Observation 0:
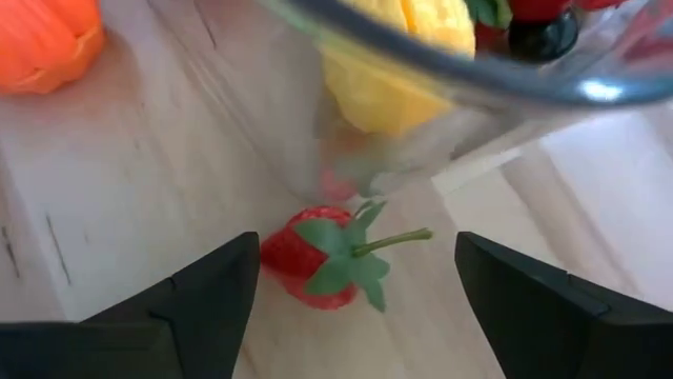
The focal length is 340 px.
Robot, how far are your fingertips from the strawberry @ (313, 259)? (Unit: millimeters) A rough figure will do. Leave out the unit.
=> 22
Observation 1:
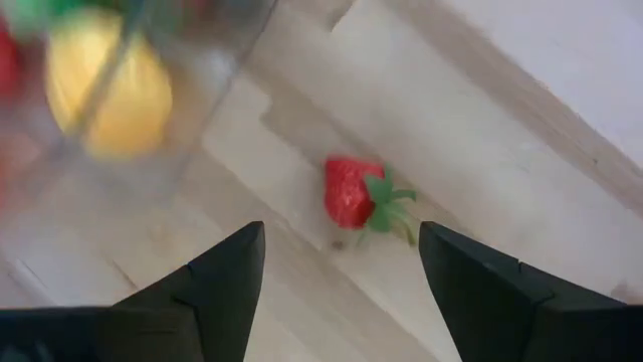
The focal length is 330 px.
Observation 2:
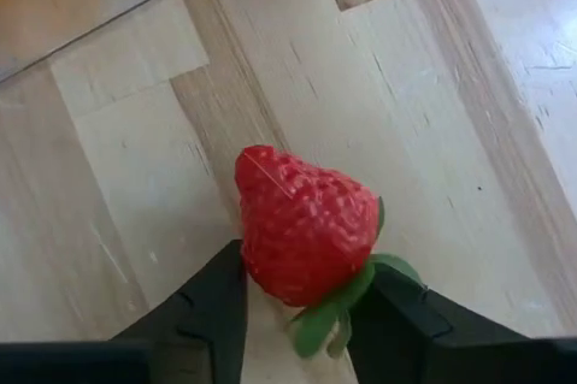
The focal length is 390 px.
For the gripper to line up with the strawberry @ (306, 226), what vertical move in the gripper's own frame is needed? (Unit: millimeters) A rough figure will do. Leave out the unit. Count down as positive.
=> -19
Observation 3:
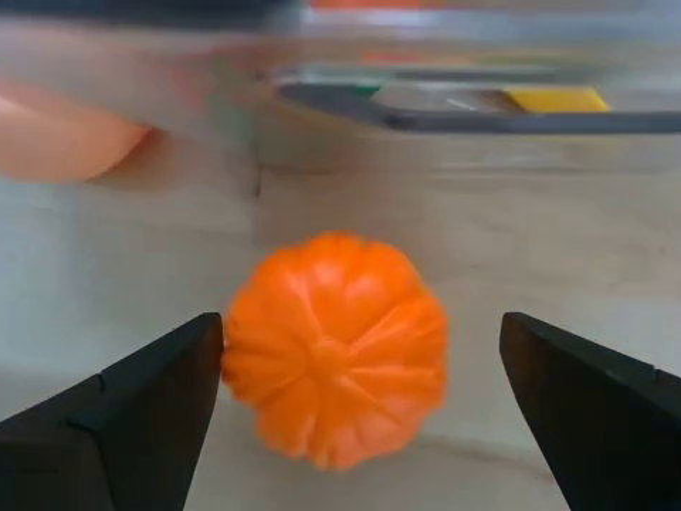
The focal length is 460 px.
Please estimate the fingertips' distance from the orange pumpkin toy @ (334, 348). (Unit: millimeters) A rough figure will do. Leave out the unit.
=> 18
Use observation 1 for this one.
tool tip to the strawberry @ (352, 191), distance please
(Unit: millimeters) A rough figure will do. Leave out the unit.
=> 37
